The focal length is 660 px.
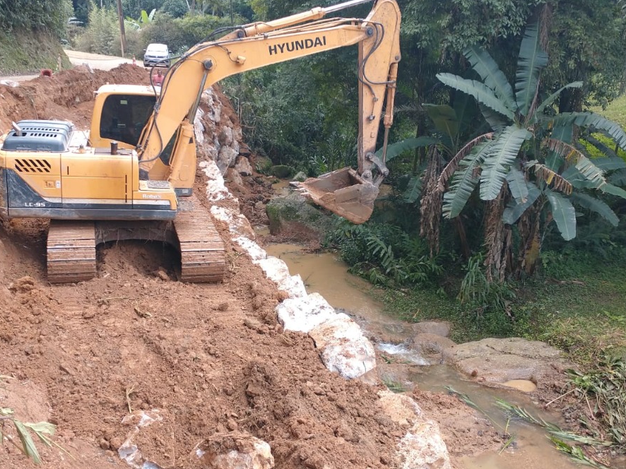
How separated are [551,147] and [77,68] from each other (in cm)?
1386

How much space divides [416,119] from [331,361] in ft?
32.1

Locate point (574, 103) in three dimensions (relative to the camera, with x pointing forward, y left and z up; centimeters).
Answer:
(1357, -523, 263)

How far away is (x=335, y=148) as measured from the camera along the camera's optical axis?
1935cm

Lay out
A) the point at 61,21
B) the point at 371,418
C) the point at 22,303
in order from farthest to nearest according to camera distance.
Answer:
the point at 61,21 → the point at 22,303 → the point at 371,418

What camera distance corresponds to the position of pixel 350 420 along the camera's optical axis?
574 cm

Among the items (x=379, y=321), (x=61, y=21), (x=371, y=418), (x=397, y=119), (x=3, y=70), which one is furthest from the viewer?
(x=61, y=21)

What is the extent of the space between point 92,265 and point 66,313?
89cm

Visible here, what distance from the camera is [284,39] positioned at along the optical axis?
9026 millimetres

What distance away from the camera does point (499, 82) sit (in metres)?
12.0

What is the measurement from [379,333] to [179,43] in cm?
2843

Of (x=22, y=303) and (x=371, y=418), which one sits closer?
(x=371, y=418)

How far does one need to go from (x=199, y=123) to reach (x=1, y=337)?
431 inches

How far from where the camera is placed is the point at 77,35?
139 feet

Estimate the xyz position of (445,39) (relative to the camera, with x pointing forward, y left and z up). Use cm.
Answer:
(1265, -249, 369)

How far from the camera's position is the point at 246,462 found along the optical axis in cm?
500

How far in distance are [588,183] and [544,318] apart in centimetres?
240

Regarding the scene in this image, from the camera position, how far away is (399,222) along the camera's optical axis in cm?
1511

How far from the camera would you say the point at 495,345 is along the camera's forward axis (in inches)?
414

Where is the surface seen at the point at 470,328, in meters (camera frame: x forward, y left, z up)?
(11.57, -2.72, -1.64)

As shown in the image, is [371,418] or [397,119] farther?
[397,119]

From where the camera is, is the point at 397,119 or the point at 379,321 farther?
the point at 397,119

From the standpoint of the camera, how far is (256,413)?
5.70 m
